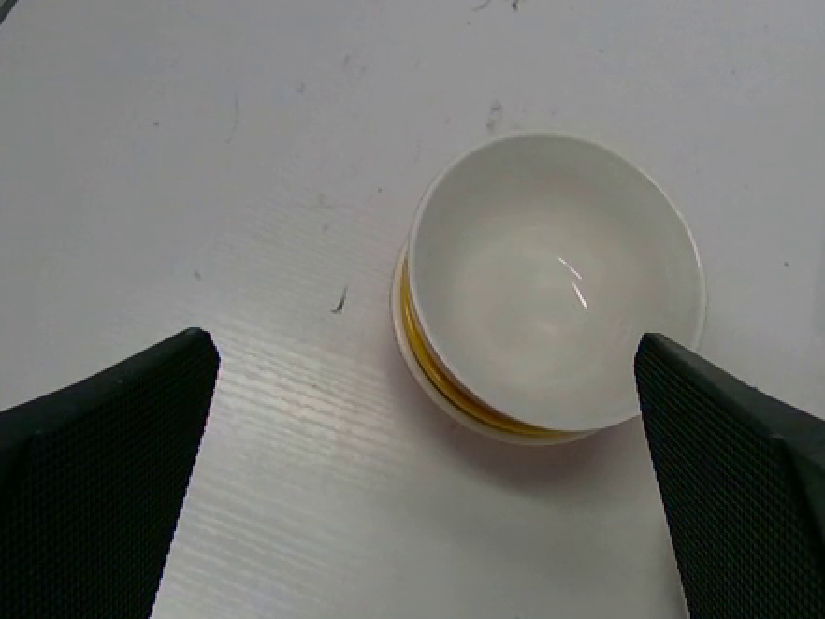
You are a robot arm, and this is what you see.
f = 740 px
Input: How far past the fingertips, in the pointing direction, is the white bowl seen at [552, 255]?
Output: 123 mm
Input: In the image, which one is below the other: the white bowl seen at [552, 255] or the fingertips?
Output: The fingertips
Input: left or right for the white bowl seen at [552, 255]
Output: Right
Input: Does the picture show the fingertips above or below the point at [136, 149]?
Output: Below
